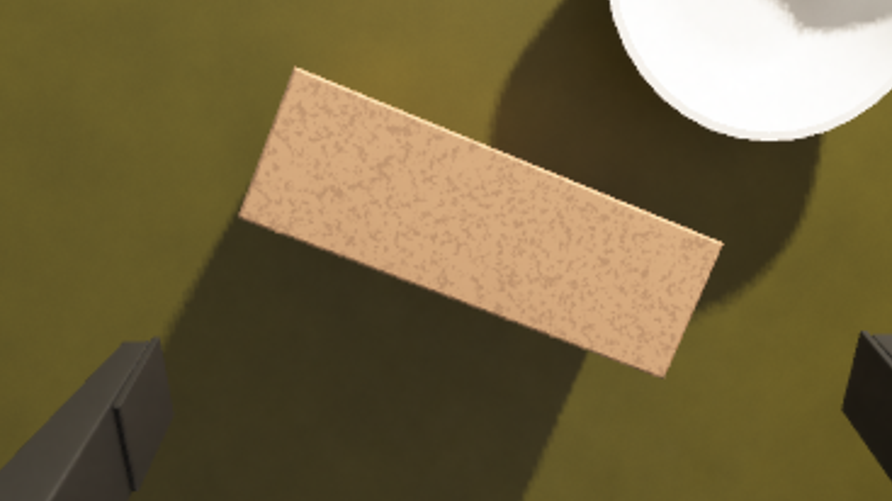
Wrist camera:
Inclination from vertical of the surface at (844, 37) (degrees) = 46
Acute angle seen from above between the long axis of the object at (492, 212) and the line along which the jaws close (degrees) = 23
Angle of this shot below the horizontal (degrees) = 80
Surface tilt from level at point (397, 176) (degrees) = 0
